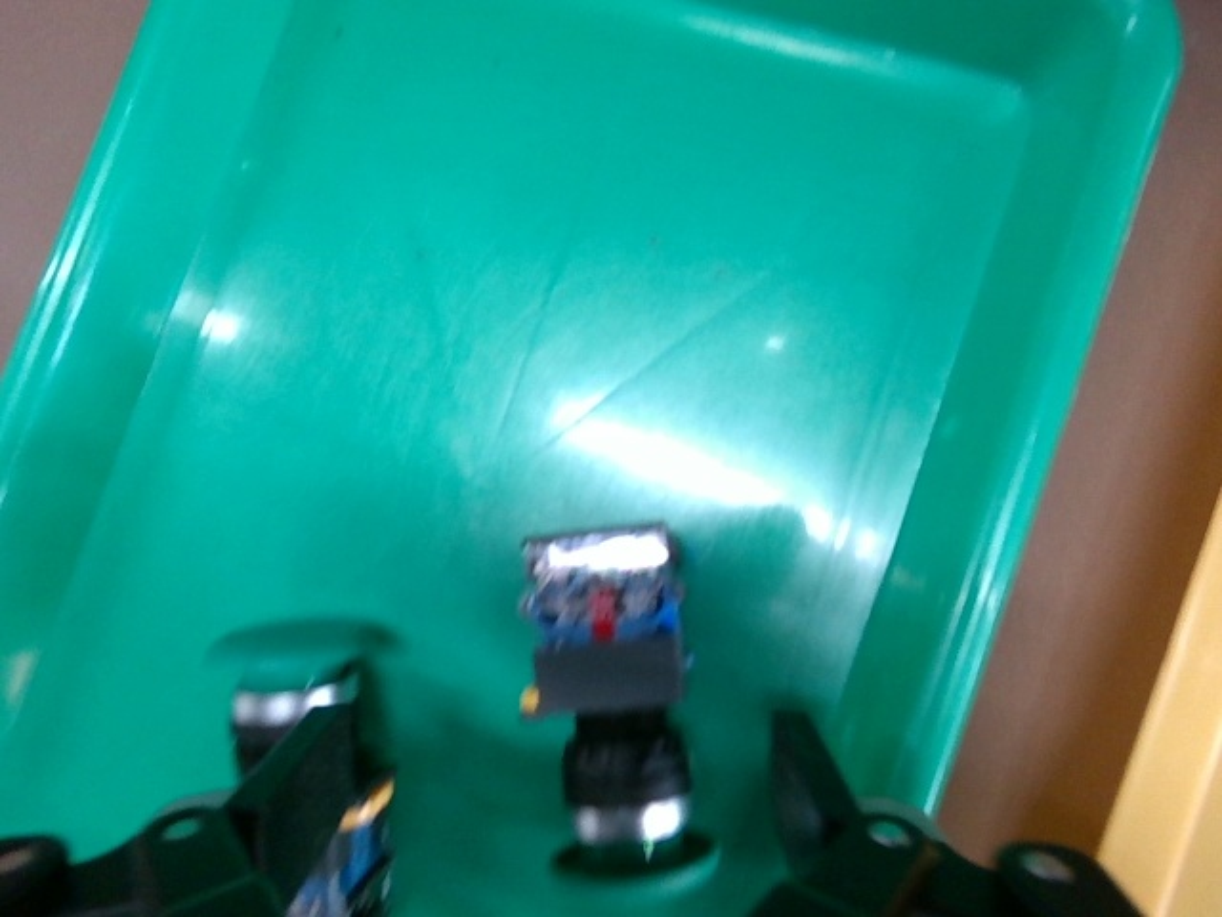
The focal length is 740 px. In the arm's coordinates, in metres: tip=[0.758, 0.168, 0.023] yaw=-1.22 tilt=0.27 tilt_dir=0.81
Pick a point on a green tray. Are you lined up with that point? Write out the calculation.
Green tray: at (422, 285)
Where the gripper would land: (569, 728)
Offset right in the image ≈ -0.044 m
Offset up in the image ≈ 0.114 m
Image right, in the arm's axes = (cos(yaw), sin(yaw)) = (cos(-1.22), sin(-1.22)) = (0.344, -0.939)
Image up, in the arm's axes = (-sin(yaw), cos(yaw)) = (0.939, 0.344)
Move = offset right * image right + offset up * image up = -0.044 * (0.344, -0.939) + 0.114 * (0.939, 0.344) = (0.092, 0.081) m
Goal = tip + move = (0.758, 0.168) + (0.092, 0.081) = (0.850, 0.249) m
Length of the move = sqrt(0.092^2 + 0.081^2) = 0.123 m
Lined up (within 0.02 m)? 0.123 >= 0.02, so no
